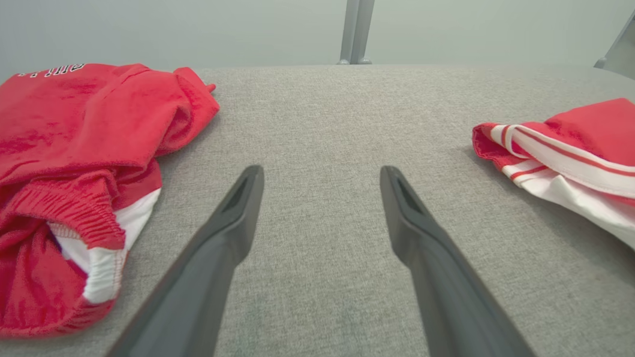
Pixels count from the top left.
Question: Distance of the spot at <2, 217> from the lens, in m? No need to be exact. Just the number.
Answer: 0.13

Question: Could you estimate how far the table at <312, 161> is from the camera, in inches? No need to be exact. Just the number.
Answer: 9

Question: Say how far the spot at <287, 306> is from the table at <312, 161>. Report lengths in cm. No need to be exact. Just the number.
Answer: 11

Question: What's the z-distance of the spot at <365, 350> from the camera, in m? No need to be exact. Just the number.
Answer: 0.14

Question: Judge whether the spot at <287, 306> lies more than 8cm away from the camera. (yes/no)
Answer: yes

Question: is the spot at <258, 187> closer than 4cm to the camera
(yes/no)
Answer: no

